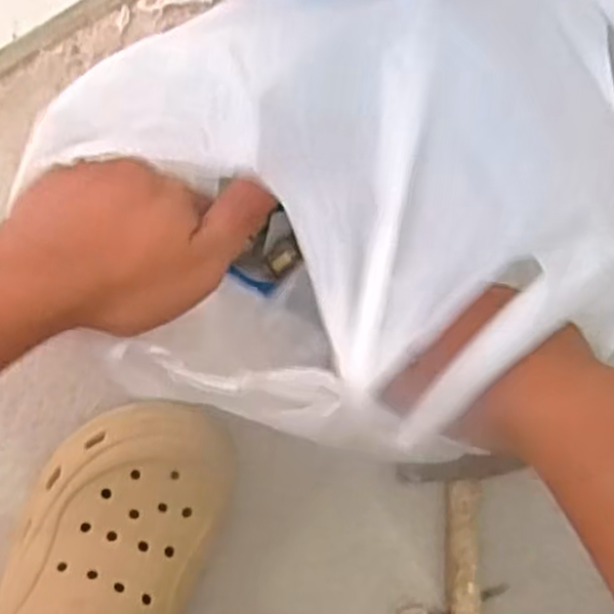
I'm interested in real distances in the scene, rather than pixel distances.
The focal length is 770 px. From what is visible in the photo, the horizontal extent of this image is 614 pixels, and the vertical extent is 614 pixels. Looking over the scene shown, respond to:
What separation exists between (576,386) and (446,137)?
0.121 metres

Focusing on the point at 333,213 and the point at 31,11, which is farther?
the point at 31,11

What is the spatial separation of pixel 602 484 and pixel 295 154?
18.6 cm

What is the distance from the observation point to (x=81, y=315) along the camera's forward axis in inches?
12.34

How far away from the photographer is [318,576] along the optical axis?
0.531 metres

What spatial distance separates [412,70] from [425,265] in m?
0.094

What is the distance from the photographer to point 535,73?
358mm

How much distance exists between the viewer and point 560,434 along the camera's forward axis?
0.324 metres

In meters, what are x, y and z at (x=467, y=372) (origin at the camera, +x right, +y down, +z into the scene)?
(0.071, 0.029, 0.341)

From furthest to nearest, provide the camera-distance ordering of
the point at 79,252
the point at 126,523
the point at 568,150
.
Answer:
the point at 126,523
the point at 568,150
the point at 79,252

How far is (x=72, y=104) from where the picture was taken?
0.379 m

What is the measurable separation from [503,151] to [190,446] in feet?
0.844

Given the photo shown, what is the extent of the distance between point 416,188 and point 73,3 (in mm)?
297

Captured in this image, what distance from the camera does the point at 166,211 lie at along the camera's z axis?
0.343 metres

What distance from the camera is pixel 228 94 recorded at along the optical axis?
0.355m

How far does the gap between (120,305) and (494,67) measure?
19.6cm

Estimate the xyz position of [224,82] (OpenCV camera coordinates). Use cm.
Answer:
(-3.8, -10.2, 35.8)

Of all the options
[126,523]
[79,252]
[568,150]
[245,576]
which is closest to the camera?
[79,252]

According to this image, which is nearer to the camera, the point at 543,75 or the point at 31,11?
the point at 543,75

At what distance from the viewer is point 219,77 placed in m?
0.362

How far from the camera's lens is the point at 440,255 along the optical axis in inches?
12.76

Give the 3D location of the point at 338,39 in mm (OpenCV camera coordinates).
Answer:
(14, -121, 359)

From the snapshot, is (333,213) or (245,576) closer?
(333,213)
